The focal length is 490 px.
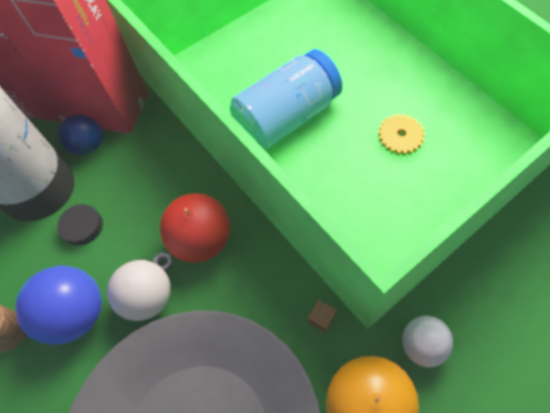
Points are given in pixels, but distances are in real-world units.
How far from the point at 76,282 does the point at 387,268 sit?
0.917 feet

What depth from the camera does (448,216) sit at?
492mm

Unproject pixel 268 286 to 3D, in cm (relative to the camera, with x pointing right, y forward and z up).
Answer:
(-0.5, 47.8, -7.7)

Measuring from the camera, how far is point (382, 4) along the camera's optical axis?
2.014 feet

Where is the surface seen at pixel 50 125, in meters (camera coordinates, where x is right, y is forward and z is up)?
(-0.251, 0.579, 0.092)

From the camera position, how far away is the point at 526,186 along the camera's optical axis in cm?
50.4

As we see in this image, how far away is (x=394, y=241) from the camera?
0.485 m

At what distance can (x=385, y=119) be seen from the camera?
54.9cm

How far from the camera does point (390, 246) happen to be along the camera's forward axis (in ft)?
1.583

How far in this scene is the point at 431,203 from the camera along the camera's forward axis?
50.0cm

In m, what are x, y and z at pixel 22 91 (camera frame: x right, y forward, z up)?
(-0.262, 0.538, 0.120)

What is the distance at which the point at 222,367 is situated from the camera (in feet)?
1.456

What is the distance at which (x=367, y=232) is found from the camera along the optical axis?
0.491 meters
